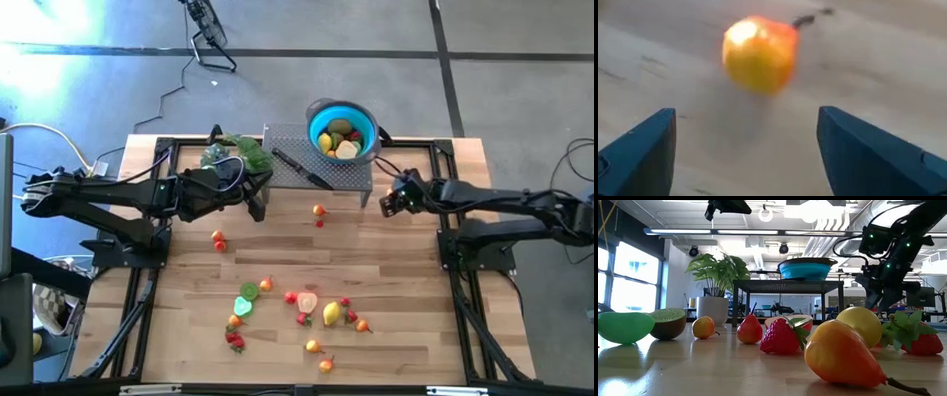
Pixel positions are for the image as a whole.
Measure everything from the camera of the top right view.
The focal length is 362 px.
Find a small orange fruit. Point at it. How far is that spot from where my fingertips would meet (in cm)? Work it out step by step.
Where the fingertips would meet: at (753, 119), depth ≈ 10.9 cm
Small orange fruit: at (761, 55), depth ≈ 13.4 cm
Ahead = object depth - fingertip depth = 13.4 - 10.9 = 2.5 cm
Right of the fingertips ≈ 0.5 cm
Down from the fingertips ≈ -2.0 cm
Total distance = √(ahead² + right² + down²) = √(2.5² + 0.5² + (-2.0)²) = 3.2 cm
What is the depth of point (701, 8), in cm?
16.1
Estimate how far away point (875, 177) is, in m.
0.074
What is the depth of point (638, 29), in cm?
15.9
